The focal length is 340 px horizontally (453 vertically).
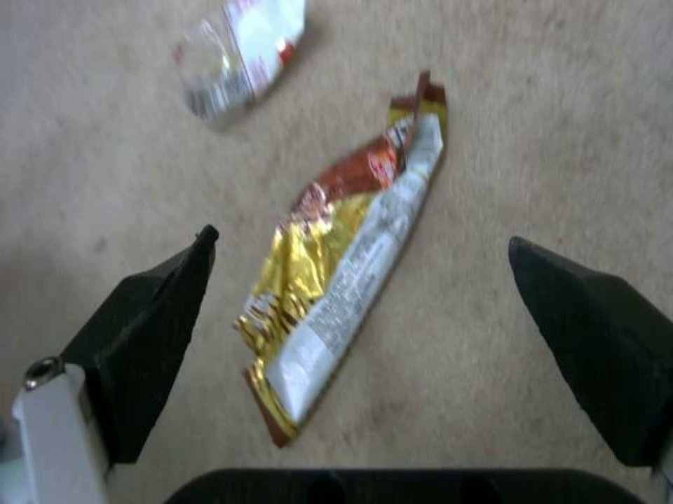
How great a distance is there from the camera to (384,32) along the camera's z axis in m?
0.28

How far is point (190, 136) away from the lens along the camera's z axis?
0.30 meters

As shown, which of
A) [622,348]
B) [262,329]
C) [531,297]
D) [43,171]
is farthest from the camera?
[43,171]

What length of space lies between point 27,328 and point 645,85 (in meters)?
0.47

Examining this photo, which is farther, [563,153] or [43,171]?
[43,171]

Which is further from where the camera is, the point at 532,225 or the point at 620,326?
the point at 532,225

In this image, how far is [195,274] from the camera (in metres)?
0.11

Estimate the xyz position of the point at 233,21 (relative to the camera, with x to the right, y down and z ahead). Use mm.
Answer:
(-84, -141, 277)

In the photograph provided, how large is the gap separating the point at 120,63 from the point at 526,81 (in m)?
0.37

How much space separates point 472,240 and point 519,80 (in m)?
0.10

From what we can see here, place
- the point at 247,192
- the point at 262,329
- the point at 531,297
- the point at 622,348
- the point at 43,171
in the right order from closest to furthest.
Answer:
the point at 622,348 < the point at 531,297 < the point at 262,329 < the point at 247,192 < the point at 43,171

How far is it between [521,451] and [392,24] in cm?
24.3

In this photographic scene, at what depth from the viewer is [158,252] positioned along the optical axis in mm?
274

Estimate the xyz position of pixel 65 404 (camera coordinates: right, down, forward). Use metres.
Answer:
(-0.050, 0.021, 0.062)

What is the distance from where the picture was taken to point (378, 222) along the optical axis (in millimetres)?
213

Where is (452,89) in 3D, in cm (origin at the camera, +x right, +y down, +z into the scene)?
(8.3, -8.9, 24.9)

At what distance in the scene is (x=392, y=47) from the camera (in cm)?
27.1

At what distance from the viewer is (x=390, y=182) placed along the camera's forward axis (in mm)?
218

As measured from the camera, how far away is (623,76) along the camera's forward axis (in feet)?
0.72

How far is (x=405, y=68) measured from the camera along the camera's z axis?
26.3 centimetres

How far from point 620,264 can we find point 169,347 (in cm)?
22.8

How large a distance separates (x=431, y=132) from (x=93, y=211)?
29.0 cm

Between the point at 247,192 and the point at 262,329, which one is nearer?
the point at 262,329
